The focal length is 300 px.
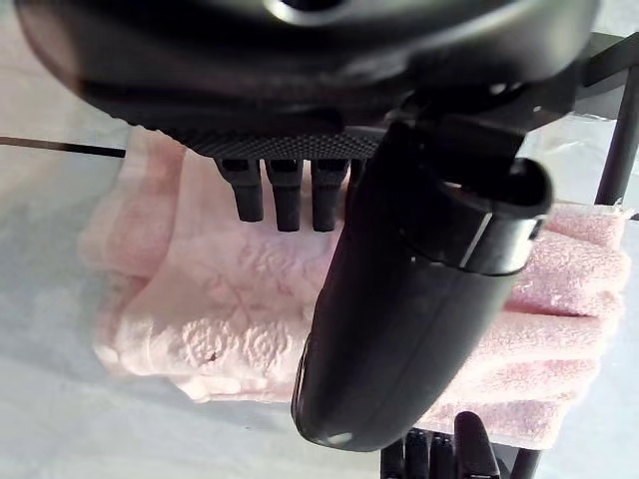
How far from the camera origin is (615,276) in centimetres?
19.8

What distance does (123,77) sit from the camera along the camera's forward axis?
4.8 cm

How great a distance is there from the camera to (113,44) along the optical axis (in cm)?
4.3

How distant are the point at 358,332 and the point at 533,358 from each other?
200mm

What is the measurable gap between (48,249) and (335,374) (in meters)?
0.37

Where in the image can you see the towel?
(231, 309)

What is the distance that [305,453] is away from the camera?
0.33m

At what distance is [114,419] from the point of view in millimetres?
331

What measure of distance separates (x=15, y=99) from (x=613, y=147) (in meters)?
0.49

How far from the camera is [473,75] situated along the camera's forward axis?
46 millimetres

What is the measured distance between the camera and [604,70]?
0.21m

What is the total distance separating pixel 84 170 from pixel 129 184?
9.1 cm

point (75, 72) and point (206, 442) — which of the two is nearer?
point (75, 72)

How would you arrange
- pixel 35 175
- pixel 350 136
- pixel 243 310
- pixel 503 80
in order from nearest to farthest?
pixel 503 80 → pixel 350 136 → pixel 243 310 → pixel 35 175

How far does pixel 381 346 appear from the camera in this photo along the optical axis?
61 millimetres

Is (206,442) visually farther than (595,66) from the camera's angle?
Yes

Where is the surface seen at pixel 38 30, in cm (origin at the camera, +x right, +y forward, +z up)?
(-4.2, 4.3, 3.2)

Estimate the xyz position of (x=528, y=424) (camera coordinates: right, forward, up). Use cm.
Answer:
(14.0, 22.5, -12.4)
